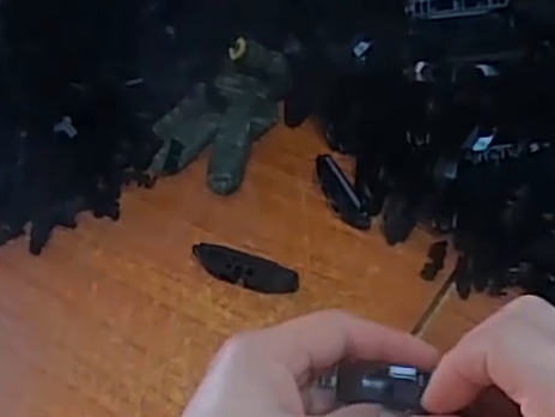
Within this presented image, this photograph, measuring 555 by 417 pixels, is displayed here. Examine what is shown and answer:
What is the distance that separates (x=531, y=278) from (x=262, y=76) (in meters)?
0.300

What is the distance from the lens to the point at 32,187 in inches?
23.51

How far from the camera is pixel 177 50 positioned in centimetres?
70.0

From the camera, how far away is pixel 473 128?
0.562 m

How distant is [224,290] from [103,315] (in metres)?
0.086

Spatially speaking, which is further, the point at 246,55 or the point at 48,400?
the point at 246,55

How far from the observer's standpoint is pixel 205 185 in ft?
2.023

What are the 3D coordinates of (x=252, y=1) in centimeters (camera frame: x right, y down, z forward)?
(-2.4, -20.0, 73.4)

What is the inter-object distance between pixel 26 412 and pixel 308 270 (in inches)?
8.25

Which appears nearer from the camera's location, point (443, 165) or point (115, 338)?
point (115, 338)

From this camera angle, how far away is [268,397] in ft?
0.992

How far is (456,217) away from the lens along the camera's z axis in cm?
54.6

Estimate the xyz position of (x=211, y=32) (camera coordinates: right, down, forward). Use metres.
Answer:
(-0.063, -0.166, 0.715)

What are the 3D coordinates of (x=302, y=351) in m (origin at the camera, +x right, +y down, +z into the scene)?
(0.010, 0.060, 0.317)

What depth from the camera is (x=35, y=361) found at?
0.497 m

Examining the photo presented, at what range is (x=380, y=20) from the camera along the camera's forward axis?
2.157 ft

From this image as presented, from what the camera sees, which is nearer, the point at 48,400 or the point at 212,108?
the point at 48,400

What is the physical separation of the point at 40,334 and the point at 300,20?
370mm

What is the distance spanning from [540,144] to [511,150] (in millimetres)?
19

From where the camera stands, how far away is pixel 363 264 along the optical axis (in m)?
0.540

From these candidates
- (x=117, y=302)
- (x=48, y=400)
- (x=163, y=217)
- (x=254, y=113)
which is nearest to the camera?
(x=48, y=400)

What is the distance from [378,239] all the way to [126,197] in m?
0.207

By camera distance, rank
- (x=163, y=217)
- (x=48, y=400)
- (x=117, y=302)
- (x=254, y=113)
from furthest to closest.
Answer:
(x=254, y=113) > (x=163, y=217) > (x=117, y=302) > (x=48, y=400)
